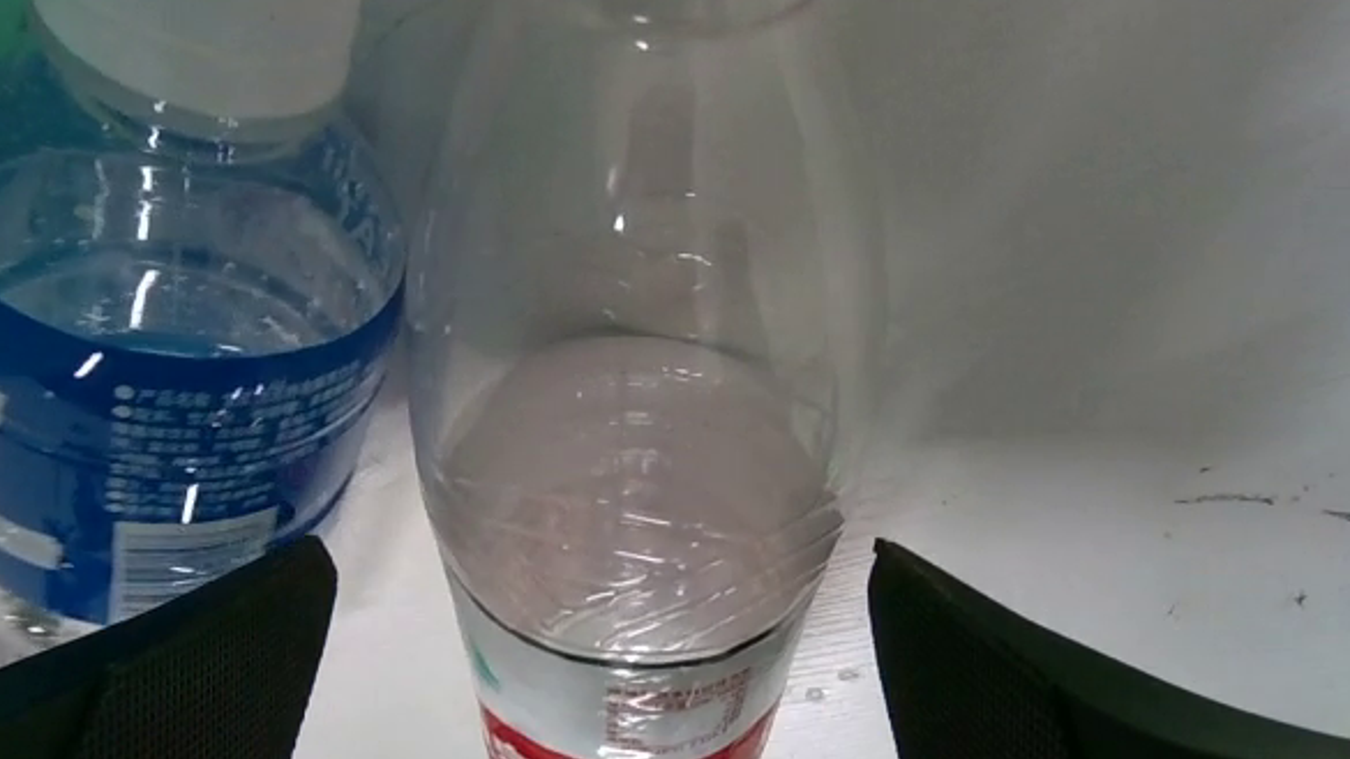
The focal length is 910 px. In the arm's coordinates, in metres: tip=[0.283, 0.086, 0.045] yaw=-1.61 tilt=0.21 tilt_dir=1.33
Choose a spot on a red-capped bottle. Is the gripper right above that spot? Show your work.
Red-capped bottle: at (645, 307)
Where the gripper would land: (599, 559)
Offset right in the picture ≈ -0.001 m
Offset up in the picture ≈ 0.024 m
Picture right, in the arm's axes = (cos(yaw), sin(yaw)) = (cos(-1.61), sin(-1.61)) = (-0.039, -0.999)
Picture up, in the arm's axes = (-sin(yaw), cos(yaw)) = (0.999, -0.039)
Move = offset right × picture right + offset up × picture up = -0.001 × (-0.039, -0.999) + 0.024 × (0.999, -0.039) = (0.024, 0.000) m
New position = tip + move = (0.283, 0.086) + (0.024, 0.000) = (0.307, 0.086) m
Distance to move = √(0.024² + 0.000²) = 0.024 m
Lined up (within 0.02 m)? 0.024 ≥ 0.02, so no
